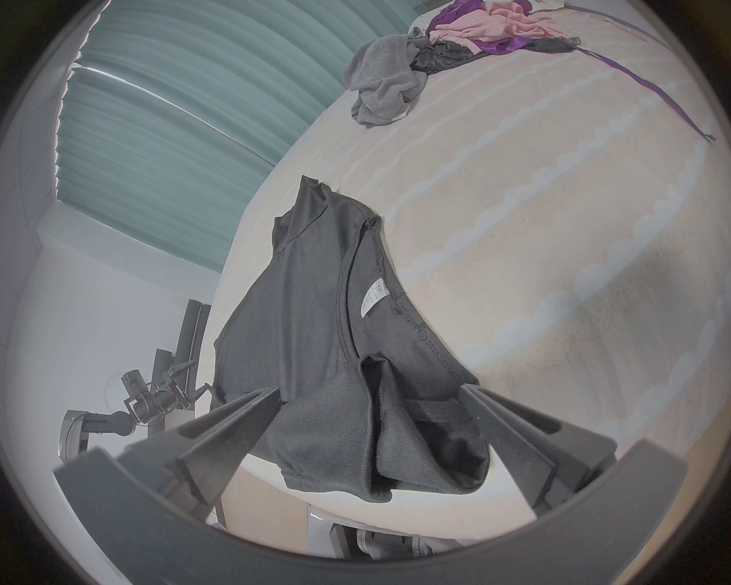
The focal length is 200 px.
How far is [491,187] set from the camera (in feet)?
0.425

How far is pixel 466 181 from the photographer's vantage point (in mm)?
147

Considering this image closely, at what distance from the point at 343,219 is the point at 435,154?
131 millimetres

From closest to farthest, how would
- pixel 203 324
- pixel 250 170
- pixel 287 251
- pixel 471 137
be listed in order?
pixel 471 137 < pixel 287 251 < pixel 250 170 < pixel 203 324

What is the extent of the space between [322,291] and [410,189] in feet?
0.478

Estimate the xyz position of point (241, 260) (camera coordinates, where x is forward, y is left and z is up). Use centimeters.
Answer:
(62.6, 43.9, 11.4)

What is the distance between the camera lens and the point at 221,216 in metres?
1.624

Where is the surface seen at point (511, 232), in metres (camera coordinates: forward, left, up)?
(0.112, -0.100, 0.041)

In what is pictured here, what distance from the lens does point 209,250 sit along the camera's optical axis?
1.926m

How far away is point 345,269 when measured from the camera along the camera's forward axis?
204mm

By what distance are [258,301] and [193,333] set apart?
7.194 feet

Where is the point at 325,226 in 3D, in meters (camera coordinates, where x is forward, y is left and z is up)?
(0.261, 0.054, 0.091)

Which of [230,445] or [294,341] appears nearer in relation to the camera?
[230,445]

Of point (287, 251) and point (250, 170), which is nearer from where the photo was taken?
point (287, 251)

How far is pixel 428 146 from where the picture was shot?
7.60 inches

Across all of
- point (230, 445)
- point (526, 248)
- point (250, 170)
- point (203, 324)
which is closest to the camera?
point (230, 445)

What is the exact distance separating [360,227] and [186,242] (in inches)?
102.16

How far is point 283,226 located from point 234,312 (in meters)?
0.274

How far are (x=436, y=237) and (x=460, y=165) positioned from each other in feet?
0.273

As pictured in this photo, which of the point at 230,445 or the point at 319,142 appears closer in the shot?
the point at 230,445

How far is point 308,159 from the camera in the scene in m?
0.515

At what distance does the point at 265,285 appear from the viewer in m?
0.351

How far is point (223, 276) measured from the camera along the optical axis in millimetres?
851
